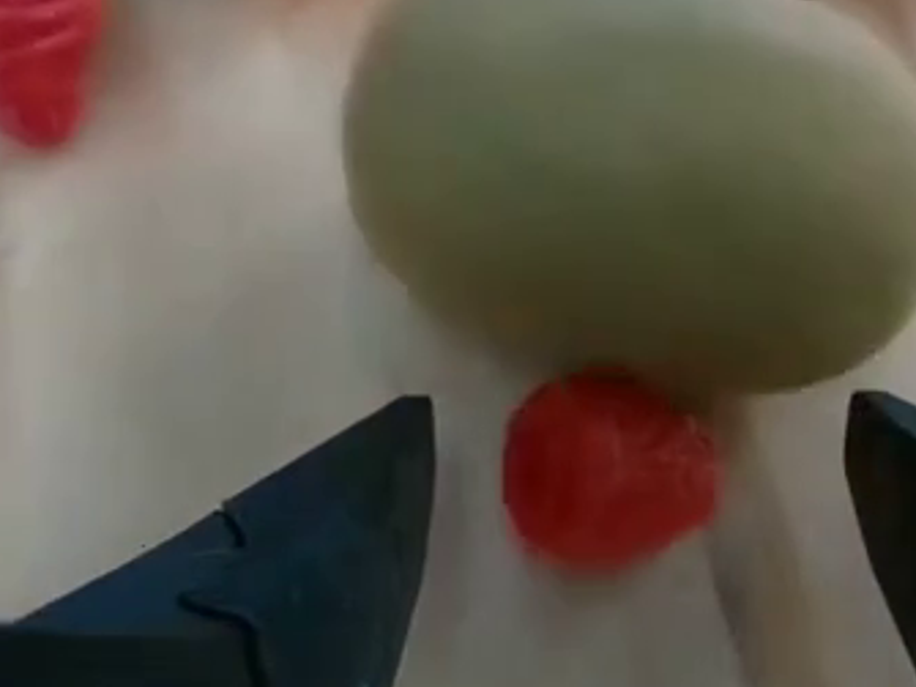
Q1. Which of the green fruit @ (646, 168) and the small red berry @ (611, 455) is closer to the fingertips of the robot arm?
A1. The small red berry.

